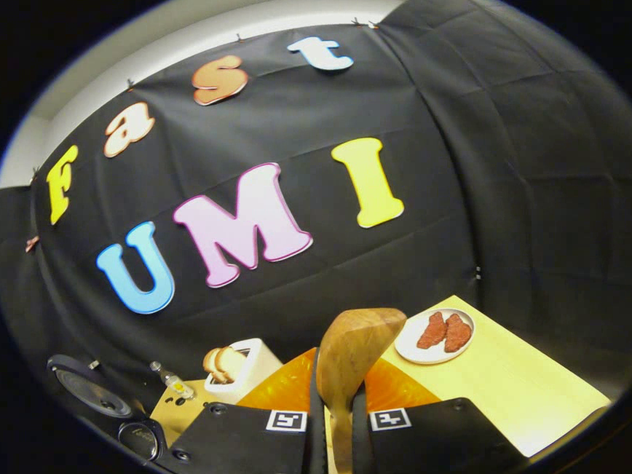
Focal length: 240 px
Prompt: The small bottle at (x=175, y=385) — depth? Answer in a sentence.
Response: It's roughly 51.1cm from the lens.

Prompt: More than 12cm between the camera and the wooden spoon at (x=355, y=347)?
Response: no

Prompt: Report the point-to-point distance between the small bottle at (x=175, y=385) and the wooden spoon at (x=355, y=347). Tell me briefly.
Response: ~83.0cm

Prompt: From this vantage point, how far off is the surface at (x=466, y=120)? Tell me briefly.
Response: Depth: 61.0cm.

